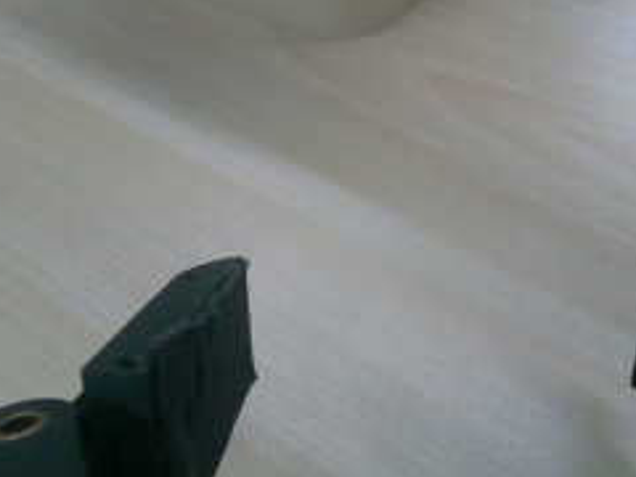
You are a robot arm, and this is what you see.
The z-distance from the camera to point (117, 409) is seven centimetres.
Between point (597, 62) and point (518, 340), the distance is ten centimetres.
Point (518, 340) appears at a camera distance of thirteen centimetres.
